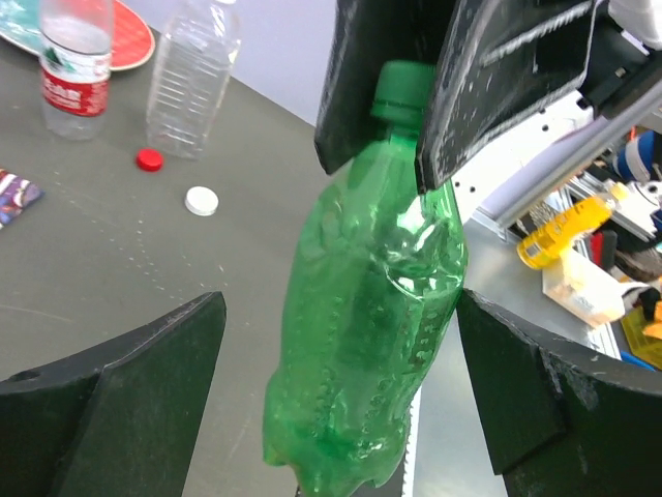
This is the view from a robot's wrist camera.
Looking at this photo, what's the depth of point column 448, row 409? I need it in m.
approximately 0.529 m
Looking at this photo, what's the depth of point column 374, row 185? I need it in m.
approximately 0.122 m
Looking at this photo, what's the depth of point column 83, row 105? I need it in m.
approximately 0.454 m
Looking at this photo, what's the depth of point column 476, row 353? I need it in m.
approximately 0.128 m
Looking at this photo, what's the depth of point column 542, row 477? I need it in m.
approximately 0.086 m
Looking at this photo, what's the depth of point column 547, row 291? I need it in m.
approximately 0.787 m
